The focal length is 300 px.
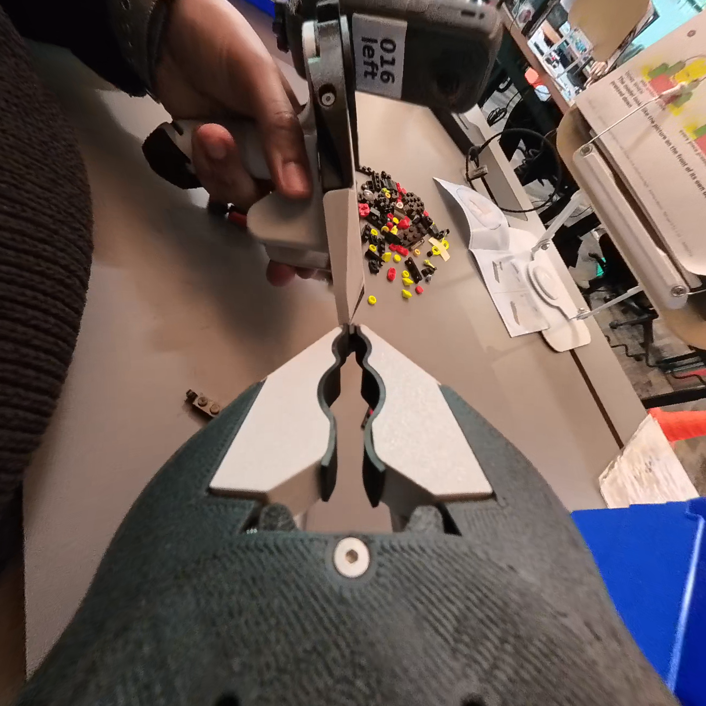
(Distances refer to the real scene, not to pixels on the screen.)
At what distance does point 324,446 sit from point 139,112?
298 millimetres

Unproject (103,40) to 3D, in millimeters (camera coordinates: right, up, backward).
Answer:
(-133, 167, -158)

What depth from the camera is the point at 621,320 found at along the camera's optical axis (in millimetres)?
2886

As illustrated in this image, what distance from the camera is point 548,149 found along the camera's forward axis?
155.5cm

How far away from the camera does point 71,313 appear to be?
12.4cm

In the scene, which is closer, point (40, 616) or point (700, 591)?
point (40, 616)

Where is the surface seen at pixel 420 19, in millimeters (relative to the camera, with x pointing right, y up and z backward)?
(35, 173, -153)

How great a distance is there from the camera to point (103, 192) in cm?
19.0

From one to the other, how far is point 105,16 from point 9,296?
156 mm

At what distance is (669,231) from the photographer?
1.026 feet

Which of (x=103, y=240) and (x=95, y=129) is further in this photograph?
(x=95, y=129)

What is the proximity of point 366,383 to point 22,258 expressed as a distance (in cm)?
13.4

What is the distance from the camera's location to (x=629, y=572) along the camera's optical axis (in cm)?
20.0

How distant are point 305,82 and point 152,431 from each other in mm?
425

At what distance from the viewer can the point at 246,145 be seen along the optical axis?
0.534ft

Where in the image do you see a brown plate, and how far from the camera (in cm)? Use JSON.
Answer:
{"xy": [202, 403], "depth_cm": 16.8}

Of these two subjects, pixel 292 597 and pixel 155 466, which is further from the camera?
pixel 155 466

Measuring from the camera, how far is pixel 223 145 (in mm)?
150
